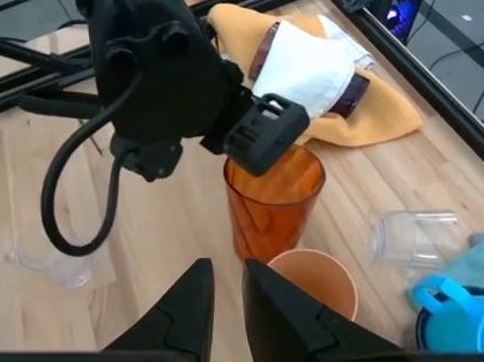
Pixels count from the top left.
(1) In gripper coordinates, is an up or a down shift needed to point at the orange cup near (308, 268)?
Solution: down
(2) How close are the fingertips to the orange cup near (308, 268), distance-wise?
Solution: approx 0.238 m
